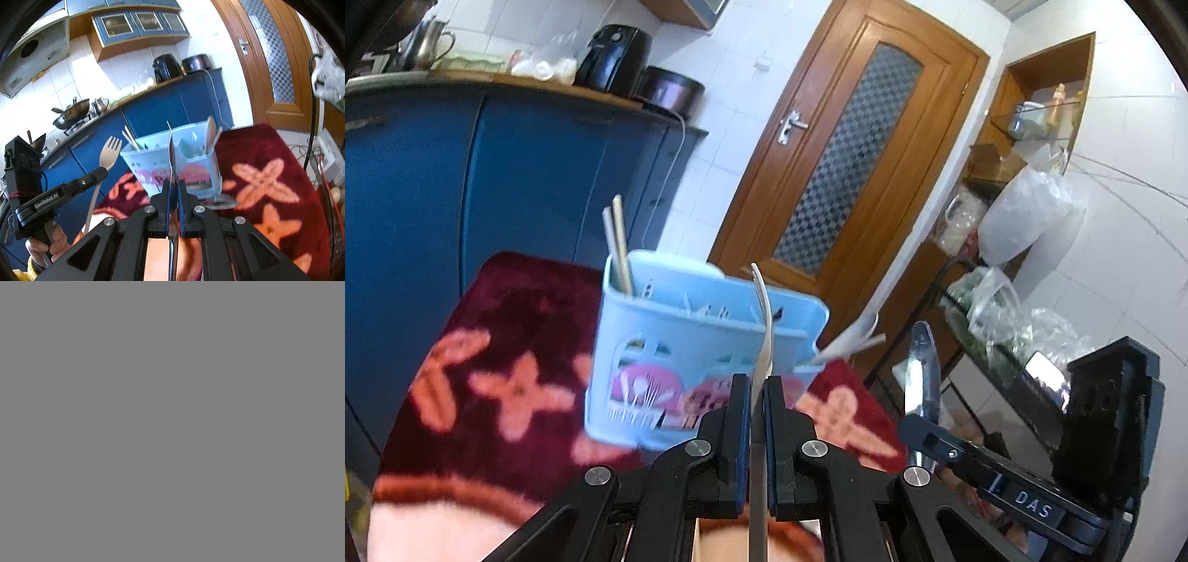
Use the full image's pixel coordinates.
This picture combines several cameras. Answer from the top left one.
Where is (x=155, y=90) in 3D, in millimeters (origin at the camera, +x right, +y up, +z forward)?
(-116, 414, 840)

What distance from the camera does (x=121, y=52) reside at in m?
0.99

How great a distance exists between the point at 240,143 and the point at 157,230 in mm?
379

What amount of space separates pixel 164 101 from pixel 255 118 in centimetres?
111.3

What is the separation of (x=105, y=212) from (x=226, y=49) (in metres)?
1.67

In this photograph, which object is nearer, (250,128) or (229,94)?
(250,128)

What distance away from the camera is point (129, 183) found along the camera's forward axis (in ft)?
1.36

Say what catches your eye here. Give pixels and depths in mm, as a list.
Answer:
- metal table knife (171, 151): 145 mm
- box (194, 171): 233 mm

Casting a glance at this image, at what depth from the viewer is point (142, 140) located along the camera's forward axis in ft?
1.01

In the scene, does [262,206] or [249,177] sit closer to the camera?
[262,206]

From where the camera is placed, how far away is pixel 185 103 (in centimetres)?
103.2

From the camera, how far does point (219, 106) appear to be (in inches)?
52.86

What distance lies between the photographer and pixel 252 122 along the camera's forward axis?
1387 mm

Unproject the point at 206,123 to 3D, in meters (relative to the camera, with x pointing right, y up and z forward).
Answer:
(0.062, 0.050, 0.239)

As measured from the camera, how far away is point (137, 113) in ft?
2.58

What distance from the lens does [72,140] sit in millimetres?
563

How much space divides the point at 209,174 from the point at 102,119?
0.66 meters

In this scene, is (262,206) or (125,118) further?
(125,118)
